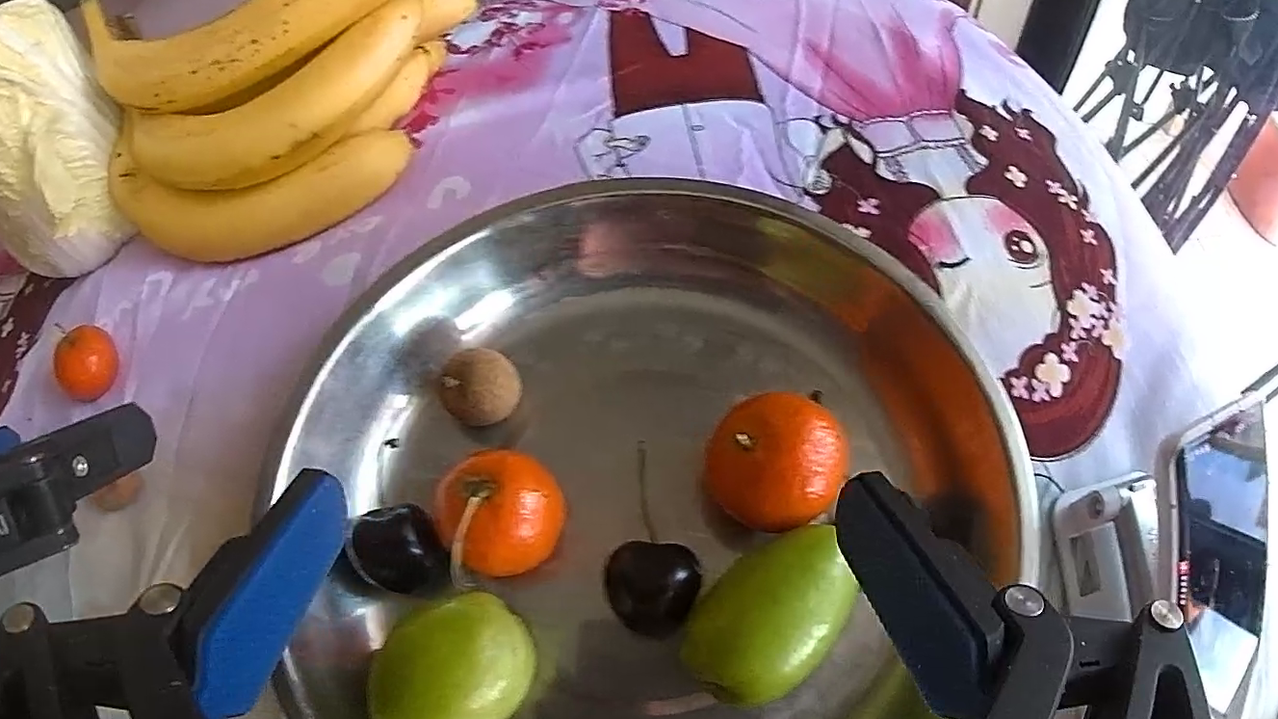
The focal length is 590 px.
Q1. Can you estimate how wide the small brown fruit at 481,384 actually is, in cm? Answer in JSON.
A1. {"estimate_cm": 2.7}

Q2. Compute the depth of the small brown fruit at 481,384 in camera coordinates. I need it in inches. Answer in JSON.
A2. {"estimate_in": 7.2}

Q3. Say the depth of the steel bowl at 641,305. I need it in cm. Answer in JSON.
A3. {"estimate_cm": 21.9}

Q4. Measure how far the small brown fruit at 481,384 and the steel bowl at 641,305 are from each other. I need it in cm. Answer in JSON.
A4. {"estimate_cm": 6.9}

